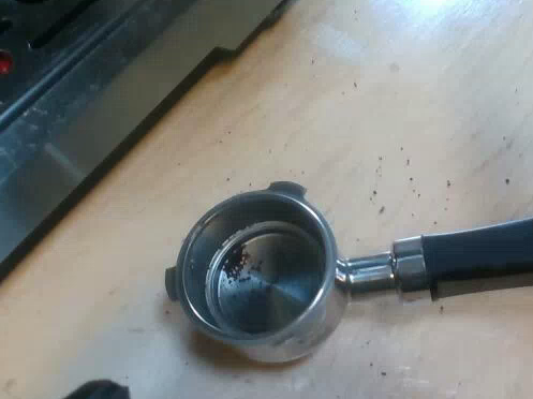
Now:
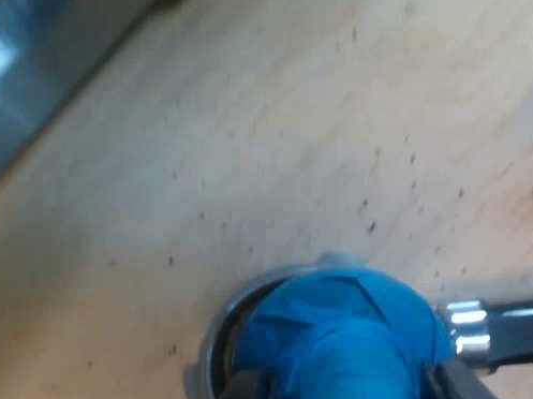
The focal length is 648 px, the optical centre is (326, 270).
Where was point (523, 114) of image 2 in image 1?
[489, 129]
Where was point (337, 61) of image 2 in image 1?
[344, 103]
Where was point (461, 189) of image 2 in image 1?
[448, 180]
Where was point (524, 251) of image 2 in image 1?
[506, 220]
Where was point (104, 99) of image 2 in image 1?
[176, 132]
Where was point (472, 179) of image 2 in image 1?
[456, 173]
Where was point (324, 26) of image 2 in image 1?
[332, 82]
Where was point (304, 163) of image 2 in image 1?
[325, 167]
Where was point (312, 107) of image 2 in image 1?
[328, 131]
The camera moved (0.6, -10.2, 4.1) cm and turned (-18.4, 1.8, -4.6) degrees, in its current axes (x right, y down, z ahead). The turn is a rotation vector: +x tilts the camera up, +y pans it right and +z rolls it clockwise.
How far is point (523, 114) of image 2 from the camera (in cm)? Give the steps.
Same point in image 1: (489, 129)
Lens distortion: small
With the camera's turn undone = (489, 129) rotated by (18.4, -1.8, 4.6) degrees = (508, -96)
Disparity in y = -96 − 114 = -210 px
Pixels from centre = -96 − 270 = -366 px
Depth = (focal length × move down − pixels from centre × move ahead) / disparity = (648 × (-10.2) − (-366) × 4.1) / (-210) = (-6609.6 − (-1500.6)) / (-210) = -5109 / (-210) = 24.3 cm
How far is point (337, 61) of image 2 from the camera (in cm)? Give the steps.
Same point in image 1: (344, 103)
Lens distortion: small
With the camera's turn undone = (344, 103) rotated by (18.4, -1.8, 4.6) degrees = (349, -146)
Disparity in y = -146 − 61 = -207 px
Pixels from centre = -146 − 270 = -416 px
Depth = (focal length × move down − pixels from centre × move ahead) / disparity = (648 × (-10.2) − (-416) × 4.1) / (-207) = (-6609.6 − (-1705.6)) / (-207) = -4904 / (-207) = 23.7 cm
